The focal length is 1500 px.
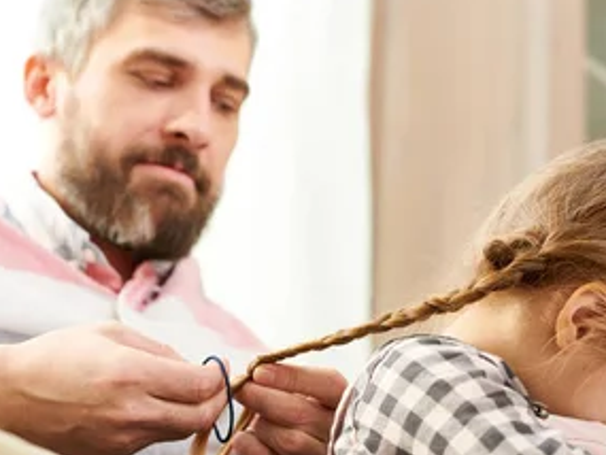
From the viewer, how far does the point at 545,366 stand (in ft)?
3.66

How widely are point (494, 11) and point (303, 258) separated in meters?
0.56

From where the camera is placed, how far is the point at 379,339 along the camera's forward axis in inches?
90.6

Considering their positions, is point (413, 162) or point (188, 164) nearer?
point (188, 164)

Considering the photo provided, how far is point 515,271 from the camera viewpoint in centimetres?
112

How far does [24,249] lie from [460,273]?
0.45m

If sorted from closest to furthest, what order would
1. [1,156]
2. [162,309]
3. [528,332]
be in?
[528,332] → [162,309] → [1,156]

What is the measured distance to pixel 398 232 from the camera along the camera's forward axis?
2.47 metres

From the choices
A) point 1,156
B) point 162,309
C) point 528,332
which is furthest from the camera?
point 1,156

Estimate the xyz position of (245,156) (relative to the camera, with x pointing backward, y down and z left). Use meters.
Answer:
(-2.28, -0.11, 0.09)

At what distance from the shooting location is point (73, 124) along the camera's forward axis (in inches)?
65.2

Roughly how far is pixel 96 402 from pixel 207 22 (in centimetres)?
70

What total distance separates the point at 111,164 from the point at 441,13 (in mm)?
1104

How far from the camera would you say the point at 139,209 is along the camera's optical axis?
5.30 feet

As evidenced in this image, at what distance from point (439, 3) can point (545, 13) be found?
213mm

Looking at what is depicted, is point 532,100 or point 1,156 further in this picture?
point 532,100

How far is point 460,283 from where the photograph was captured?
1221 millimetres

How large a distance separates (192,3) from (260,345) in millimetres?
389

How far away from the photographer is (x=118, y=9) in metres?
1.66

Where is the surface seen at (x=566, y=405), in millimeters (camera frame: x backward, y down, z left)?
(-1114, 132, -196)

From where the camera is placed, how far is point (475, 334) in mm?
1153

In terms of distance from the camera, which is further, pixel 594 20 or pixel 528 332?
pixel 594 20

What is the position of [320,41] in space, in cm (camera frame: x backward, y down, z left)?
(-249, -31, -3)
